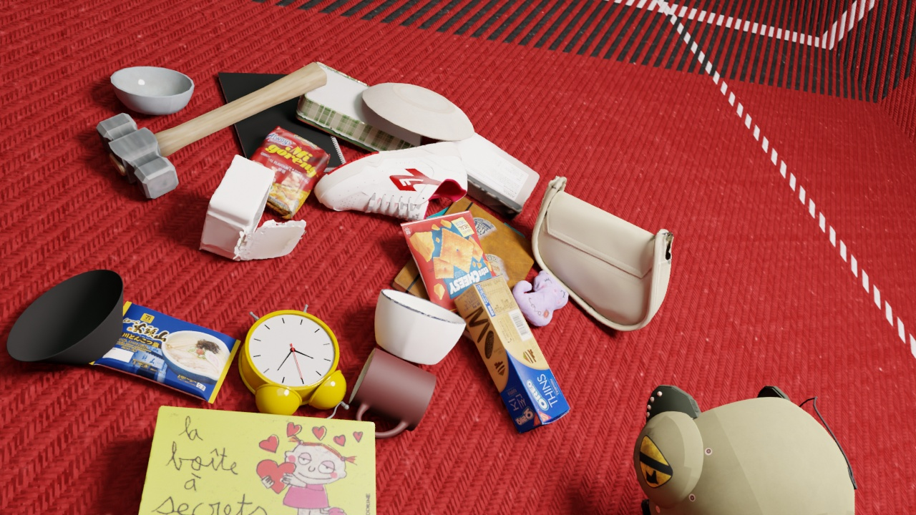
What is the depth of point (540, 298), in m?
0.99
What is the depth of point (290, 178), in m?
0.92
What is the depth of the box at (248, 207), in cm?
84.2
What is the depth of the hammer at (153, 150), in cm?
91.5
